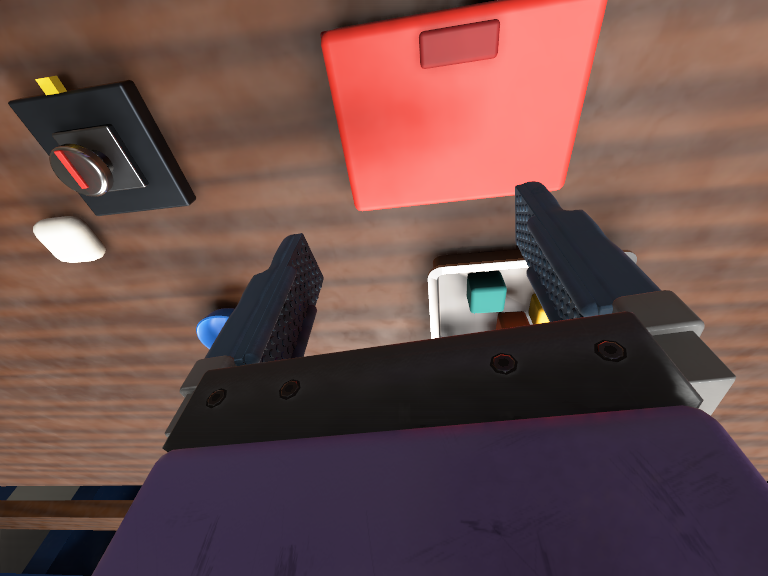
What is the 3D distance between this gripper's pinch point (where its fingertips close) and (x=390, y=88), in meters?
0.138

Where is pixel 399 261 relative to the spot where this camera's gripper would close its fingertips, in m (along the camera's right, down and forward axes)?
(0.007, -0.008, 0.239)

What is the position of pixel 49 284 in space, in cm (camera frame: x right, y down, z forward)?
(-45.3, -0.5, 43.7)

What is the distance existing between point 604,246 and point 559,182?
20.7 centimetres

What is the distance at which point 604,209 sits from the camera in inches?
13.25

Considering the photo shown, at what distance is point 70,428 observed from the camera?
725 mm

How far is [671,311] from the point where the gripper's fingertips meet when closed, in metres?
0.101

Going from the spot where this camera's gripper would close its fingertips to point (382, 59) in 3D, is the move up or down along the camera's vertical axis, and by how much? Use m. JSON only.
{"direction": "up", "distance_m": 0.129}

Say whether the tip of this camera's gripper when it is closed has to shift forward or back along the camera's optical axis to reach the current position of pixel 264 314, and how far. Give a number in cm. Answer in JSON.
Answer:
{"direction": "back", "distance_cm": 4.2}

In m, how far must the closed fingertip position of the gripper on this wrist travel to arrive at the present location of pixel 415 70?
0.141

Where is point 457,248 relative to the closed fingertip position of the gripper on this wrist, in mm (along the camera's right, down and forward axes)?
(74, -22, 223)

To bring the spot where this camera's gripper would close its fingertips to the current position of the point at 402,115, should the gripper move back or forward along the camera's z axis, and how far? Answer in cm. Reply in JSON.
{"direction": "forward", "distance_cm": 8.6}

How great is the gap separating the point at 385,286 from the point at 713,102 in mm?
346

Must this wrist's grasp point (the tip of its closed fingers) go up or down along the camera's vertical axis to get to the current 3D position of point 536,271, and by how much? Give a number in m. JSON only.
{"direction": "down", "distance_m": 0.018}

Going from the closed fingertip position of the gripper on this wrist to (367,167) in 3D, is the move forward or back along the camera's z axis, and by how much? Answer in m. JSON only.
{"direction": "forward", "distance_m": 0.112}

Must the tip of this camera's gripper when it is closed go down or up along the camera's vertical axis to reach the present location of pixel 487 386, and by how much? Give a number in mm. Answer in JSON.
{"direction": "down", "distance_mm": 41}

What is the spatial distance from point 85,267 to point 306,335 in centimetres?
45.4

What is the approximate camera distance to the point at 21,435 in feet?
2.492

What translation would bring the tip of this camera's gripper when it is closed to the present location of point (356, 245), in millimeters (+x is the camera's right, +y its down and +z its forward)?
(-44, -26, 226)

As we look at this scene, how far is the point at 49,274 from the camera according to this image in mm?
425
